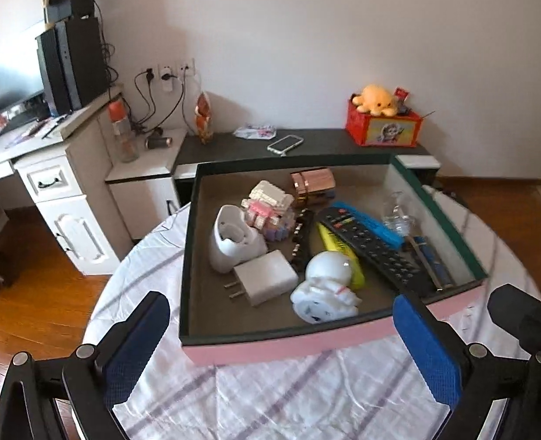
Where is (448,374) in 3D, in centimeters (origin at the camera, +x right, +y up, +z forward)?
(5.3, -4.7, 5.8)

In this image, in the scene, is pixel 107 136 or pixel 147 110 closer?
pixel 107 136

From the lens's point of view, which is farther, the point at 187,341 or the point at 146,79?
the point at 146,79

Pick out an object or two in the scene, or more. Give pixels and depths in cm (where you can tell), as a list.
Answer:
- white holder (233, 241)
- checked cloth (285, 417): 16.8 cm
- tray (285, 345): 18.5 cm
- dark bead string (298, 234)
- white figurine (326, 286): 20.6 cm
- copper cylinder (313, 187): 32.3 cm

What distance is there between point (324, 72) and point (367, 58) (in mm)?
226

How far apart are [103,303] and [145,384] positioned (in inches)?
4.28

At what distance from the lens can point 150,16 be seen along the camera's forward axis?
0.823 meters

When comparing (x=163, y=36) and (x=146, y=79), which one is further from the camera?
(x=146, y=79)

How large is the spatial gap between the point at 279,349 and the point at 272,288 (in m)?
0.061

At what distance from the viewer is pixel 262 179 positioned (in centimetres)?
35.2

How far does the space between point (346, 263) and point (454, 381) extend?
0.550ft

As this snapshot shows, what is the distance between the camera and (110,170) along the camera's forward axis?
0.964 meters

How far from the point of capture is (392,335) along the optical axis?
215mm

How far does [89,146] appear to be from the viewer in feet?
2.614

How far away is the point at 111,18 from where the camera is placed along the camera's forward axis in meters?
0.781

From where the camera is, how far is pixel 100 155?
2.893 feet

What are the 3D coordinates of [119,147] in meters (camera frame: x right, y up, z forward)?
(-0.616, 0.291, 0.949)

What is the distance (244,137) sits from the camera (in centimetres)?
117.7
